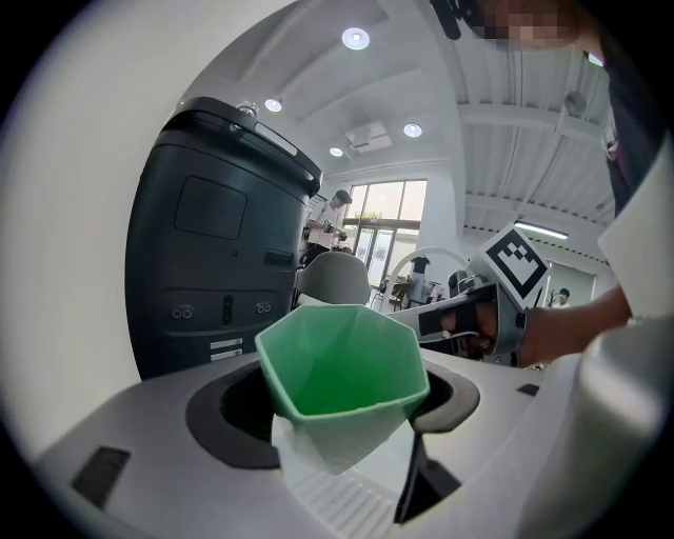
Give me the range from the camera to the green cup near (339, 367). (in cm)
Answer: 10.9 cm
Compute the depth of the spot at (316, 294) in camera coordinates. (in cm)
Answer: 82.3 cm
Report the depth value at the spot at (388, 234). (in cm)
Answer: 536.7 cm
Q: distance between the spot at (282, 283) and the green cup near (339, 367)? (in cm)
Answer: 45.0 cm
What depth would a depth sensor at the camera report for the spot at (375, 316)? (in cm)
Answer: 10.2 cm
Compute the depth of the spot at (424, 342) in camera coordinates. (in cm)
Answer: 12.4 cm
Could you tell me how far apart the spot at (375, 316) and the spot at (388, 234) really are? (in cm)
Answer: 571.7 cm
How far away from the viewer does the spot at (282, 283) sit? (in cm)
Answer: 51.9 cm
